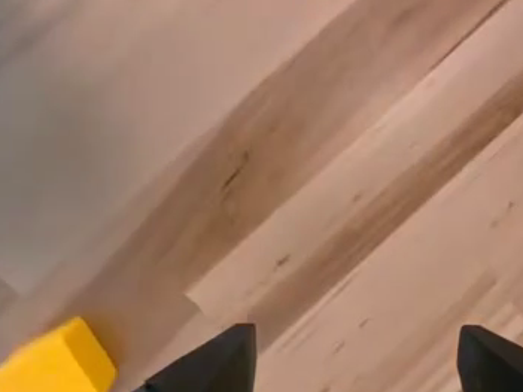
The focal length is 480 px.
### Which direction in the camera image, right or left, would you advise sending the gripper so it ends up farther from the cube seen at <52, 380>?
right

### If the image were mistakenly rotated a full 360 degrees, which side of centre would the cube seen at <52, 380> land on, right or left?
left

